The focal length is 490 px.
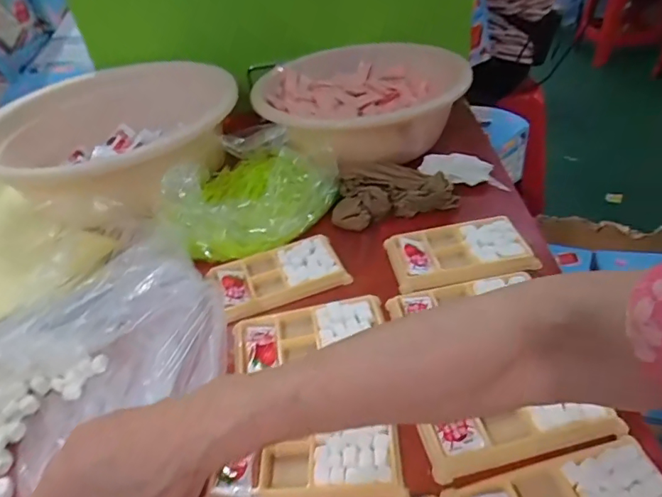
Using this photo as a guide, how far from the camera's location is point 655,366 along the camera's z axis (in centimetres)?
23.6

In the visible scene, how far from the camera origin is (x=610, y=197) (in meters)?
1.637

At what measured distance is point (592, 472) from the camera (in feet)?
1.019

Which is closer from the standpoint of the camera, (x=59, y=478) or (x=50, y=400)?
(x=59, y=478)

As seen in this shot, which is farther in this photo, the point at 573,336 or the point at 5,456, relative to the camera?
the point at 5,456

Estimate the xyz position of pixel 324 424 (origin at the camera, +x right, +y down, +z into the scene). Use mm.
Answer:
(-3, 98, 272)

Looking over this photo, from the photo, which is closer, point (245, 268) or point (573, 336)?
point (573, 336)

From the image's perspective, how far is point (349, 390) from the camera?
0.868ft

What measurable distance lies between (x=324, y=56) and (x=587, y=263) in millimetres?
491

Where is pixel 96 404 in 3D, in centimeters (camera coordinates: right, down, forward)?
(-18.0, 12.0, 37.5)

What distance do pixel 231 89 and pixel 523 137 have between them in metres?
0.619

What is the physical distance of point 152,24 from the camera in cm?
69.8

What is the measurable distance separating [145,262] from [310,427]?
258 mm

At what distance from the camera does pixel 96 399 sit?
0.384 m

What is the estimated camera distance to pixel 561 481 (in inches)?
12.26

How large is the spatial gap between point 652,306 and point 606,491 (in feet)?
0.462

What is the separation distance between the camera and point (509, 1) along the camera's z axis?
3.587 feet

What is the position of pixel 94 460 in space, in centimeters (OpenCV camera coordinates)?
(-12.6, 11.2, 25.8)

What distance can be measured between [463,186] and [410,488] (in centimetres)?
36.3

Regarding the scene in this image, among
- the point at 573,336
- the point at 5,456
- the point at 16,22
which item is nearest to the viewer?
the point at 573,336

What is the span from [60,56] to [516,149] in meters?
0.905

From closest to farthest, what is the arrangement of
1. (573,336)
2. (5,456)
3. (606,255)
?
1. (573,336)
2. (5,456)
3. (606,255)

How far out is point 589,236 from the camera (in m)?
1.123
